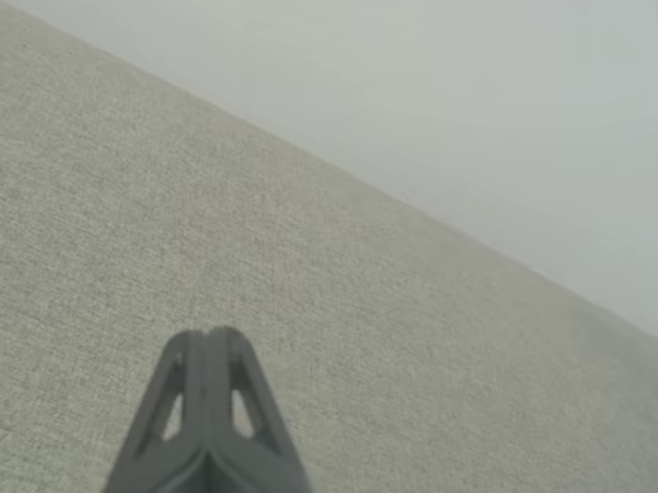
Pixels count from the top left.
In this image, the depth of the spot at [528, 183] is roughly 73.1 cm.
From the viewpoint of this photo, the spot at [330, 114] is 67.5 cm away.
Seen from the camera, the spot at [99, 338] lies at a depth of 23.2 cm.
The camera's distance to the spot at [341, 470] comes out to 25.0 cm.
From the lens, the spot at [249, 131] is about 46.0 cm away.
Between the spot at [392, 474] and the spot at [177, 59], the one more in the foreground is the spot at [392, 474].
